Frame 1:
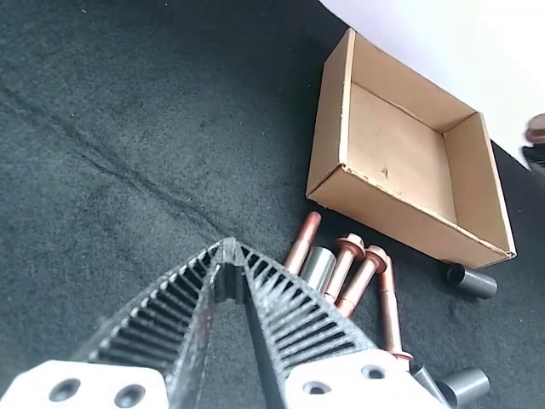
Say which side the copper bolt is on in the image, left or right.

Right.

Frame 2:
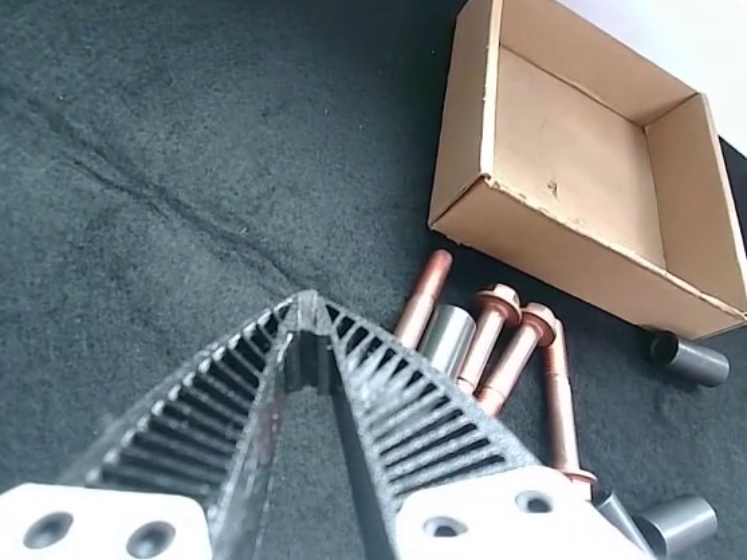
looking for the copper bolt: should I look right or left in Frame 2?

Right.

